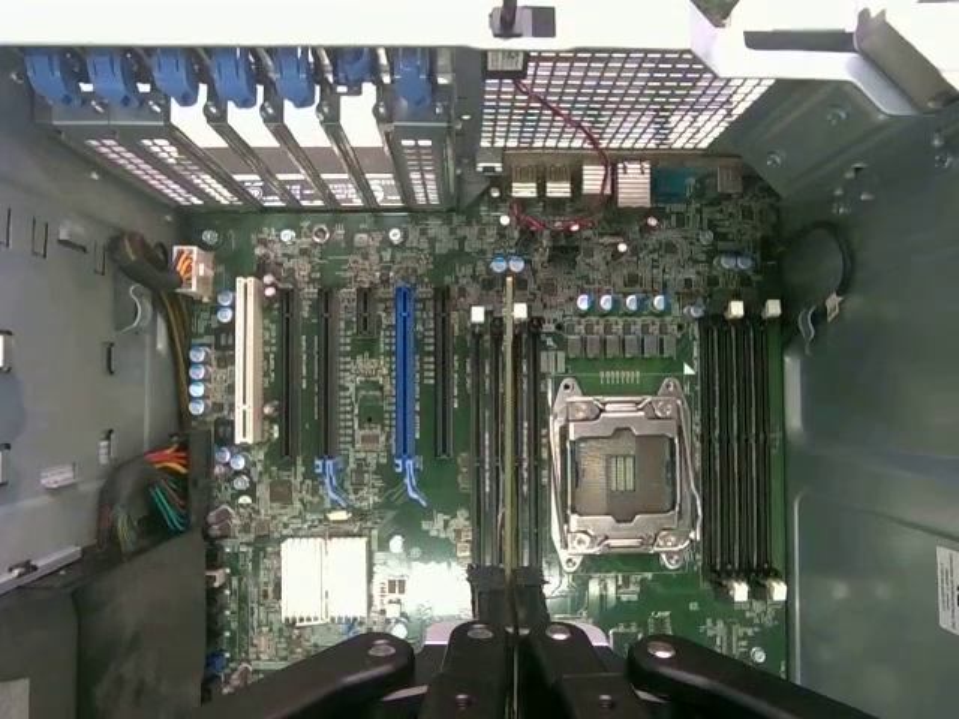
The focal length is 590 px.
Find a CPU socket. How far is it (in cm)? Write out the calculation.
Position in the image: (624, 483)
Edge pixels: (624, 398), (626, 552)
Size in the image = √((626 - 624)² + (552 - 398)²) = 154 px
Physical size ≈ 8.2 cm
Depth = focal length × physical size / size in the image = 590 × 8.2 / 154 = 31.4 cm
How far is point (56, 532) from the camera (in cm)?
22.1
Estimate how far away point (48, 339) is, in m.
0.22
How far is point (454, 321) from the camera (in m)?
0.32
